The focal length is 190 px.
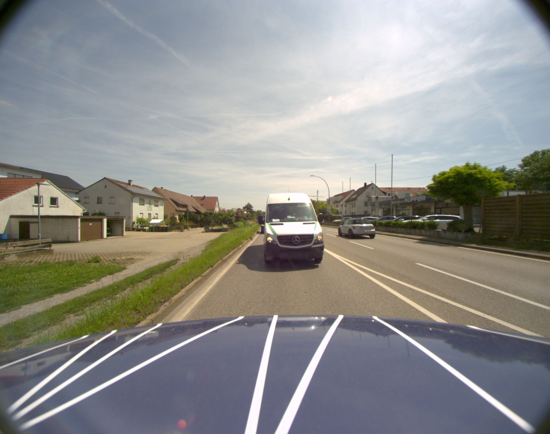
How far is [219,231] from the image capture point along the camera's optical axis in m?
31.7

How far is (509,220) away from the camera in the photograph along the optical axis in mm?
8152

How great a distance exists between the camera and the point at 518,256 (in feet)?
22.1

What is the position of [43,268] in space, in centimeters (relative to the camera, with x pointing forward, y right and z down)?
(787, -947, 199)

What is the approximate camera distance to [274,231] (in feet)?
20.1

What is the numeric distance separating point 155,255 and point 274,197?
28.0 ft

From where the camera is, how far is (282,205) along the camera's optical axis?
715 centimetres

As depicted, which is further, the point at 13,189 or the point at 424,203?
the point at 424,203

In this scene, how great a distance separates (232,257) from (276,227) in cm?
260

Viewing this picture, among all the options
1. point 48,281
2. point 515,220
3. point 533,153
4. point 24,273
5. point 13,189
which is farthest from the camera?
point 533,153

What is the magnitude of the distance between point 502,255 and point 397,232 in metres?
8.95

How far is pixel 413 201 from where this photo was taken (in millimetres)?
27793

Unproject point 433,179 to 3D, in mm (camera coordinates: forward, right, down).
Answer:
(11732, 9563, -2429)

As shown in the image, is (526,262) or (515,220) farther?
(515,220)

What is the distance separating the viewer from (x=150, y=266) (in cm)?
869

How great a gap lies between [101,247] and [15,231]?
1090 cm

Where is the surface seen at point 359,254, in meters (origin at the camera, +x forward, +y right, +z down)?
(8.43, 3.63, 1.52)

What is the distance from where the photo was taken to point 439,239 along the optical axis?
38.5 ft

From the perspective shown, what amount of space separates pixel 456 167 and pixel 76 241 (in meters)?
30.5

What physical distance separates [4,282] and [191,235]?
1999 centimetres

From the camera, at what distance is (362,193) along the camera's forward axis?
57221 mm

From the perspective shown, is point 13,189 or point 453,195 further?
point 13,189

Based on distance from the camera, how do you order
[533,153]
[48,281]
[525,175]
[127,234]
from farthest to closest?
[533,153] → [525,175] → [127,234] → [48,281]
